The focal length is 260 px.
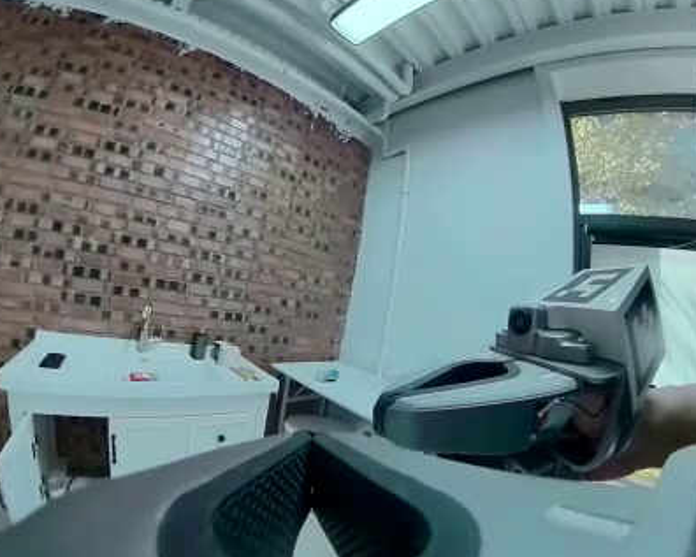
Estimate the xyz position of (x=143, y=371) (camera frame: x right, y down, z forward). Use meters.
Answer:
(-0.874, 0.386, 0.887)

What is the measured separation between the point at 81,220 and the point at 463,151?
207.9 centimetres

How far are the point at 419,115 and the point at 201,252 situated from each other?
1783 mm

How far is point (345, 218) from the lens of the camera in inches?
76.65

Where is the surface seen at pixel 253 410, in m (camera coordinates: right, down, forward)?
(-0.389, 0.555, 0.980)

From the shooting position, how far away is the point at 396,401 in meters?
0.13

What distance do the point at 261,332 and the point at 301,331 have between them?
0.993 feet

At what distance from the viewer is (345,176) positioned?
75.90 inches

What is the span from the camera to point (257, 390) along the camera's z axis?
958mm

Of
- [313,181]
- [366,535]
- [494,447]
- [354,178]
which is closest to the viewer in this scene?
[366,535]

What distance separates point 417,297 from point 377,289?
32.1cm

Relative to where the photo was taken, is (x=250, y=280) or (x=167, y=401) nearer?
(x=167, y=401)

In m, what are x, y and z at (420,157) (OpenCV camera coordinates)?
(0.513, -0.843, 1.785)

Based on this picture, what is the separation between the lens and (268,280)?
152.5cm

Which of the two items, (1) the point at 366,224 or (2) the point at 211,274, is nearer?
(2) the point at 211,274

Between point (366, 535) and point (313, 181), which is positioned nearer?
point (366, 535)

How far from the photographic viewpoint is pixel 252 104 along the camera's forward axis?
1.39 m

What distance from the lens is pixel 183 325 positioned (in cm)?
117.7

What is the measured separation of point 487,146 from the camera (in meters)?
1.47

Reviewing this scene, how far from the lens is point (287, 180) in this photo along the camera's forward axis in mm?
1583

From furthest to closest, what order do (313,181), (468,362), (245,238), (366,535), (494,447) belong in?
1. (313,181)
2. (245,238)
3. (468,362)
4. (494,447)
5. (366,535)

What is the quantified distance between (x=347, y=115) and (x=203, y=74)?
992 mm

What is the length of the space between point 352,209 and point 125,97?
1.58 meters
